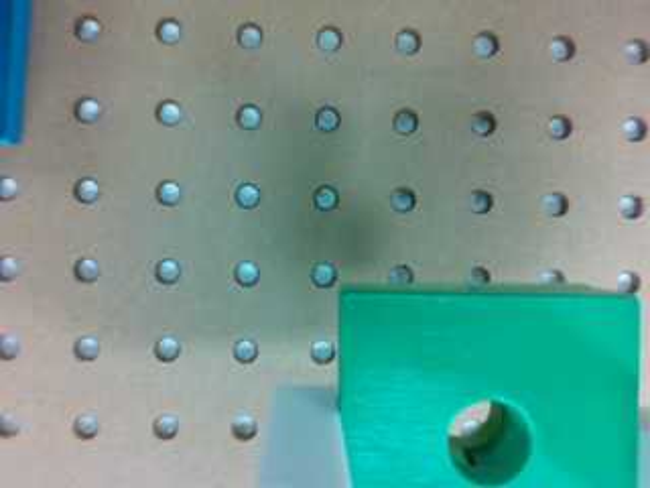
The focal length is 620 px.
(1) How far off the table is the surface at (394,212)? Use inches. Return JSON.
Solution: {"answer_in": 0.0}
